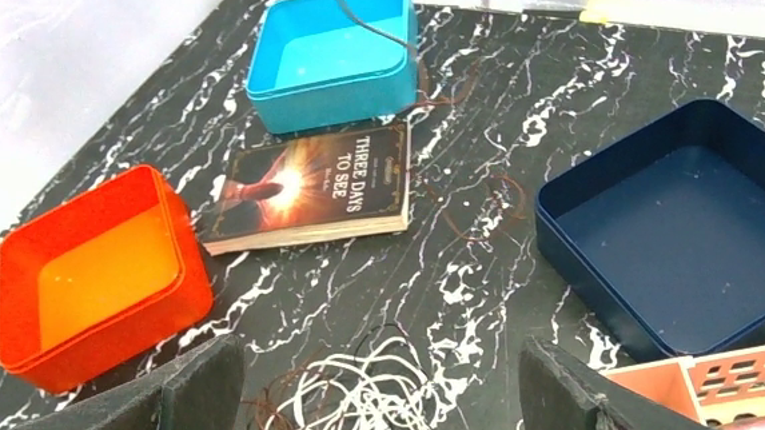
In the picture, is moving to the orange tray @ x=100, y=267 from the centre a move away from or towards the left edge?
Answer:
towards
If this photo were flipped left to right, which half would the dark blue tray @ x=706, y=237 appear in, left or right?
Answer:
left
